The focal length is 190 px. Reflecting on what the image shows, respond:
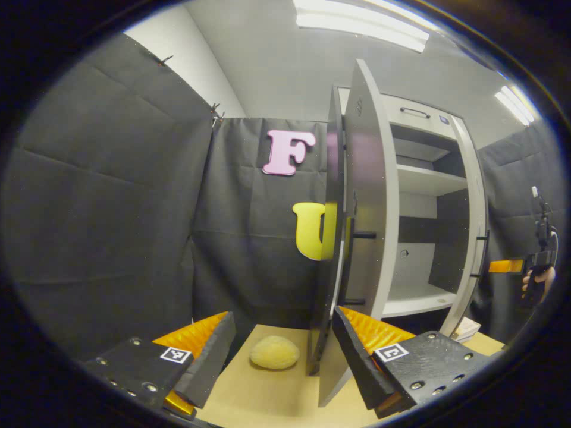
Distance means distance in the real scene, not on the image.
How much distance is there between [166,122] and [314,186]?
2.890 feet

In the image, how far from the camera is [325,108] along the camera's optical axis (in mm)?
2207

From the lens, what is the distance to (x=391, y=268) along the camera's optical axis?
0.646 feet

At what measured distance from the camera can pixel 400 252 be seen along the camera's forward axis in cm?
69.1

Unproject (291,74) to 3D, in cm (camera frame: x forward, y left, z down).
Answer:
(158.9, -9.6, -178.0)

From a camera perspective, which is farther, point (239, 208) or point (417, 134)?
point (239, 208)

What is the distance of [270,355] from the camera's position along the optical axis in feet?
1.764

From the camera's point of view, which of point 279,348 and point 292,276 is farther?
point 292,276

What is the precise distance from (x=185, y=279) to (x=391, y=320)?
103.5 cm

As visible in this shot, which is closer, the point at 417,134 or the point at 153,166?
the point at 417,134

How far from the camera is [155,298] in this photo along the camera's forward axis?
2.040 ft

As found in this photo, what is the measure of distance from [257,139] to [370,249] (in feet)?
3.471

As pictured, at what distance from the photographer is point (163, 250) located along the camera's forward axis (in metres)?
0.719

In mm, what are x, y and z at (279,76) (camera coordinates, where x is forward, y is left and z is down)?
(1631, 45, -1787)

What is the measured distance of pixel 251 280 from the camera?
0.902m

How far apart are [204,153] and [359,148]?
3.194ft

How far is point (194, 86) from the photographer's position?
1.080 metres

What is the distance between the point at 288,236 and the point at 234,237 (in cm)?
28.0

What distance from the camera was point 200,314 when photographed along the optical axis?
0.855 m

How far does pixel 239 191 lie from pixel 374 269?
0.887 metres

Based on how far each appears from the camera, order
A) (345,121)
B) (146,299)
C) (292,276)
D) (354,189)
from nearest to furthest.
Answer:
(354,189) < (345,121) < (146,299) < (292,276)

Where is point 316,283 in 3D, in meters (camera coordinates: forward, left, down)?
(0.882, -0.156, 0.390)

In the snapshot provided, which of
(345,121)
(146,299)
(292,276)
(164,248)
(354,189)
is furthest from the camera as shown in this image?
(292,276)
